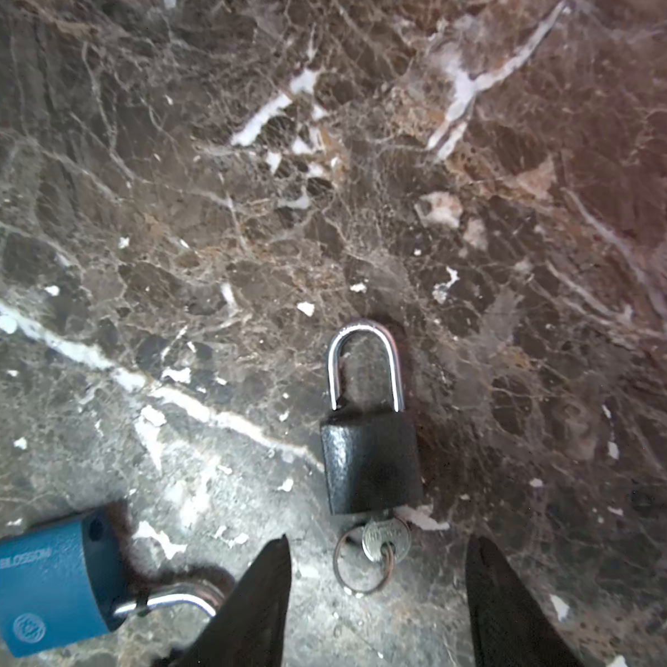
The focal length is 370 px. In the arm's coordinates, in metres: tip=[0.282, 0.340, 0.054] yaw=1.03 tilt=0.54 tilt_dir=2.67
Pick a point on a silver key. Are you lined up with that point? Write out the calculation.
Silver key: at (388, 531)
Going straight down, the gripper lands at: (374, 518)
Error right in the picture ≈ 0.005 m
Error up in the picture ≈ -0.007 m
Picture right, in the arm's axes = (cos(yaw), sin(yaw)) = (cos(1.03), sin(1.03)) = (0.515, 0.857)
Picture up, in the arm's axes = (-sin(yaw), cos(yaw)) = (-0.857, 0.515)
Move = error right · picture right + error up · picture up = 0.005 · (0.515, 0.857) + (-0.007) · (-0.857, 0.515) = (0.009, 0.001) m
New position = tip + move = (0.282, 0.340) + (0.009, 0.001) = (0.291, 0.341) m
Distance to move = √(0.009² + 0.001²) = 0.009 m
Lined up (within 0.02 m)? 0.009 < 0.02, so yes
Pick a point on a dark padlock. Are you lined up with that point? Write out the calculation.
Dark padlock: at (370, 441)
Going straight down, the gripper lands at: (374, 518)
Error right in the picture ≈ -0.001 m
Error up in the picture ≈ 0.023 m
Picture right, in the arm's axes = (cos(yaw), sin(yaw)) = (cos(1.03), sin(1.03)) = (0.515, 0.857)
Picture up, in the arm's axes = (-sin(yaw), cos(yaw)) = (-0.857, 0.515)
Move = error right · picture right + error up · picture up = -0.001 · (0.515, 0.857) + 0.023 · (-0.857, 0.515) = (-0.020, 0.011) m
New position = tip + move = (0.282, 0.340) + (-0.020, 0.011) = (0.262, 0.351) m
Distance to move = √((-0.020)² + 0.011²) = 0.023 m
Lined up (within 0.02 m)? 0.023 ≥ 0.02, so no
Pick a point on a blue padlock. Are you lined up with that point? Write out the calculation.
Blue padlock: at (51, 598)
Going straight down, the gripper lands at: (374, 518)
Error right in the picture ≈ -0.104 m
Error up in the picture ≈ -0.024 m
Picture right, in the arm's axes = (cos(yaw), sin(yaw)) = (cos(1.03), sin(1.03)) = (0.515, 0.857)
Picture up, in the arm's axes = (-sin(yaw), cos(yaw)) = (-0.857, 0.515)
Move = error right · picture right + error up · picture up = -0.104 · (0.515, 0.857) + (-0.024) · (-0.857, 0.515) = (-0.033, -0.101) m
New position = tip + move = (0.282, 0.340) + (-0.033, -0.101) = (0.249, 0.239) m
Distance to move = √((-0.033)² + (-0.101)²) = 0.106 m
Lined up (within 0.02 m)? 0.106 ≥ 0.02, so no
